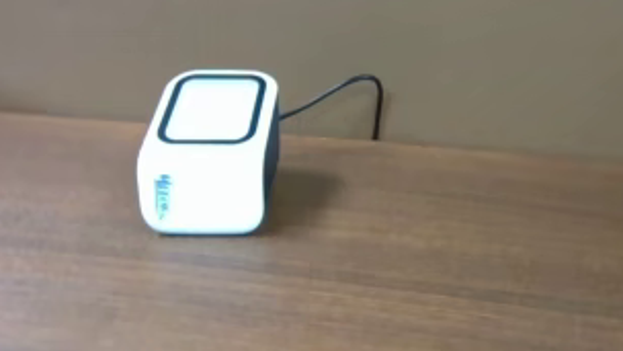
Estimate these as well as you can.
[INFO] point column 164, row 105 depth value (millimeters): 533
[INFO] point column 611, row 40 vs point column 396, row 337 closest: point column 396, row 337
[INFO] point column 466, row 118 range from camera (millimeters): 612
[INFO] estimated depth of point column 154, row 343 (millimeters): 405
